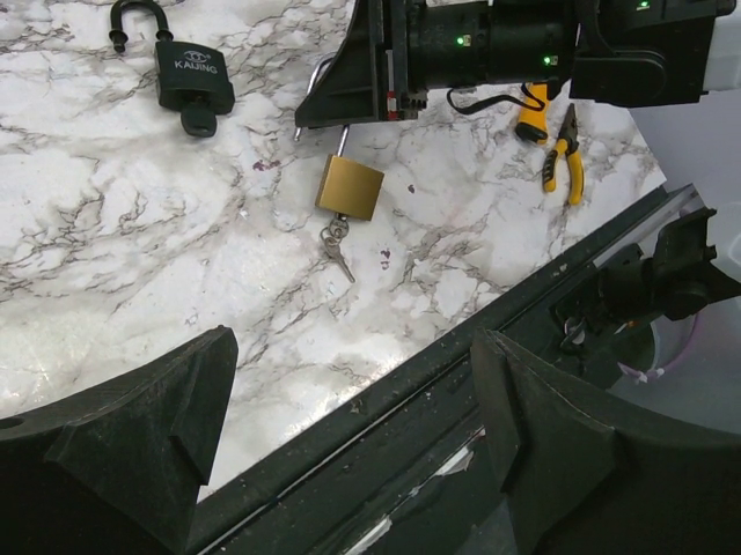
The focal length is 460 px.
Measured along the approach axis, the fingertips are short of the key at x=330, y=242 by 0.20 m.
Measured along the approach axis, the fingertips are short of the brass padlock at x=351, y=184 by 0.24 m.
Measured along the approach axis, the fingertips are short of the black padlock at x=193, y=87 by 0.26 m.
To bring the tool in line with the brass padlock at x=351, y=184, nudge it left.
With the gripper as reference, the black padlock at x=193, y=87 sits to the left.
